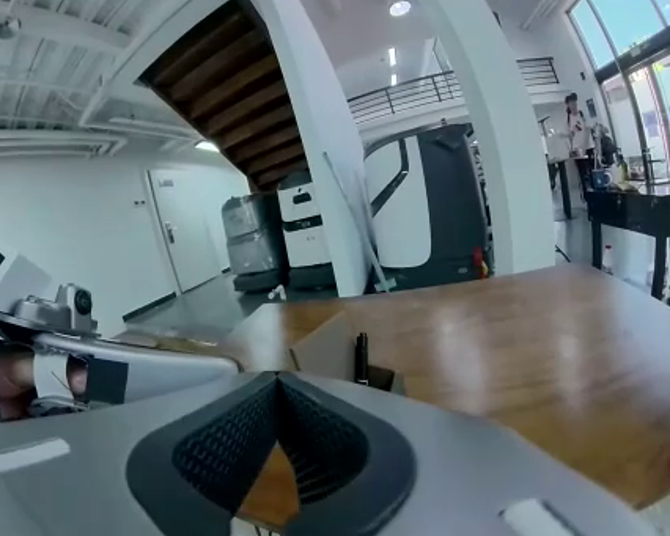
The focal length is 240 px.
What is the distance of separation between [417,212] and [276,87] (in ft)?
5.488

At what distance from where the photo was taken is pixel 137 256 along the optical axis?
2265mm

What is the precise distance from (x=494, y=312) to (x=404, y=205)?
0.998 m

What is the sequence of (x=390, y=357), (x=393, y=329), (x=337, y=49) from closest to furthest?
(x=390, y=357), (x=393, y=329), (x=337, y=49)

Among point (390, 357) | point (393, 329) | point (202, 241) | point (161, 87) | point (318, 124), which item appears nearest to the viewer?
point (390, 357)

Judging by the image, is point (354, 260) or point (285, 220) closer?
point (354, 260)

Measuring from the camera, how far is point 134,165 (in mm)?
2193

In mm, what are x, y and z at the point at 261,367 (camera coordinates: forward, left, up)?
(432, 135, -196)

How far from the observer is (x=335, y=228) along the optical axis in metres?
1.257

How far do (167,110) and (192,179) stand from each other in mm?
1315

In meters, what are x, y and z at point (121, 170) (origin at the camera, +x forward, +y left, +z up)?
(2.032, 2.578, 1.204)

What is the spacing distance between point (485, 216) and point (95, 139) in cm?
345.5

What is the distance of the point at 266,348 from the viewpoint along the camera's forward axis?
19.67 inches

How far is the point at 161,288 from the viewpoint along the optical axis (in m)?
2.560

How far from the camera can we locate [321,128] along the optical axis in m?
1.178

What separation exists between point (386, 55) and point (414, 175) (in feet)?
18.704

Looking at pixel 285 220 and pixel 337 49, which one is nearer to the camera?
pixel 285 220

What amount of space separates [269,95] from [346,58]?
4.288 m

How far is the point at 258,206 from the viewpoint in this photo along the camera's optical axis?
6.958ft

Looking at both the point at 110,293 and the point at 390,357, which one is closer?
the point at 390,357

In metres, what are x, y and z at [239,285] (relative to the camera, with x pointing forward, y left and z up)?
(2.348, 0.986, -0.194)

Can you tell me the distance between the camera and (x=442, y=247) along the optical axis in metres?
1.331

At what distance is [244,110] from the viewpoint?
1.869 m
